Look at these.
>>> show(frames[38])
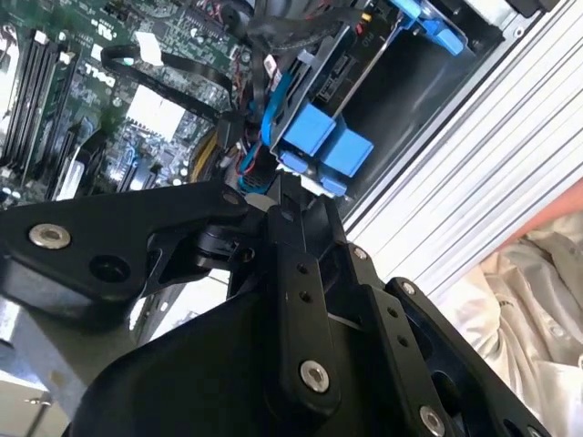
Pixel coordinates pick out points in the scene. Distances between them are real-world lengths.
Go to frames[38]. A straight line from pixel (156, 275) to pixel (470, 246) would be 476 mm long.
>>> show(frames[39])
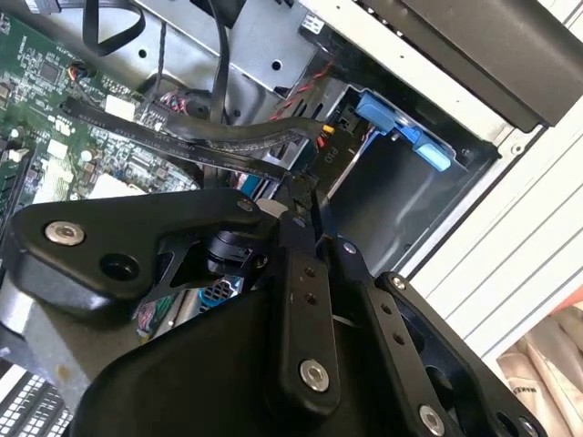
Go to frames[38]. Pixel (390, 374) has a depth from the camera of 73 mm.
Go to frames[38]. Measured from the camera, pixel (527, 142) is 395 mm away.
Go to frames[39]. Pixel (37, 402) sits 324 mm from the camera.
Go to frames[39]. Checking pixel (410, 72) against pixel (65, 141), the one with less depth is pixel (410, 72).
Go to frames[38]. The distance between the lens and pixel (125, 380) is 56 mm.
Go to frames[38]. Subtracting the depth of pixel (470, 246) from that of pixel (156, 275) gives -388 mm.
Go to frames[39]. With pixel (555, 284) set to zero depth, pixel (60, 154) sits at -99 mm.
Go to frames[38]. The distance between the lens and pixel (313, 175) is 238 mm.
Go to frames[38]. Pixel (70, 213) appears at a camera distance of 73 mm.
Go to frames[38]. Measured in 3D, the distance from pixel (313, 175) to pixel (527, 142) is 298 mm.
